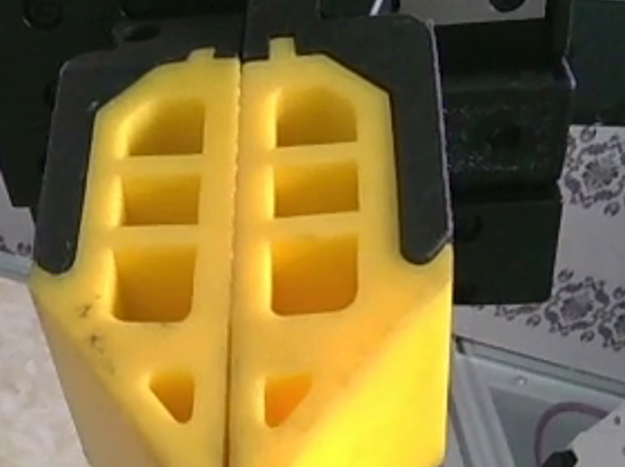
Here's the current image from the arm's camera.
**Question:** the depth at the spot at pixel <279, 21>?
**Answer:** 12.4 centimeters from the camera.

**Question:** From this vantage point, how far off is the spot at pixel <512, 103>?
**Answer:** Somewhere near 15.2 centimeters.

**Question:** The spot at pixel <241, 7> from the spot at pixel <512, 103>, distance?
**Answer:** My estimate is 4.9 centimeters.

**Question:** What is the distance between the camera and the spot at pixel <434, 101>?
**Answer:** Depth: 11.4 centimeters.

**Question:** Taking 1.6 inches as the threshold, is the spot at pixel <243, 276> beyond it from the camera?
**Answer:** yes

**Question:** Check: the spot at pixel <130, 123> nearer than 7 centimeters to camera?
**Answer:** no

